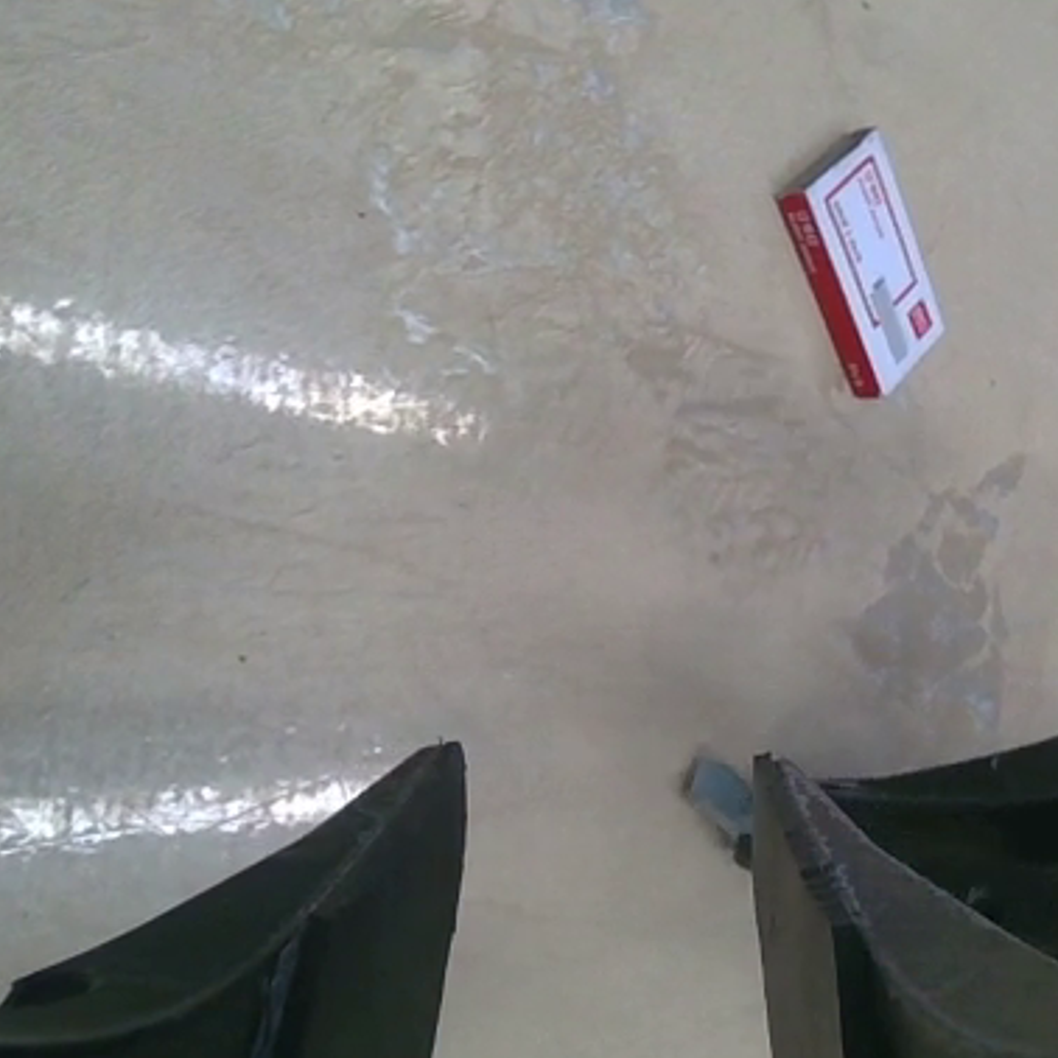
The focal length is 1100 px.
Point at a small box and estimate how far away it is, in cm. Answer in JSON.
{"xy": [846, 208], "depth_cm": 31.1}
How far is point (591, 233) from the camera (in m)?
0.265
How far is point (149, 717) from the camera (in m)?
0.209
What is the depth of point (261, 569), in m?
0.220
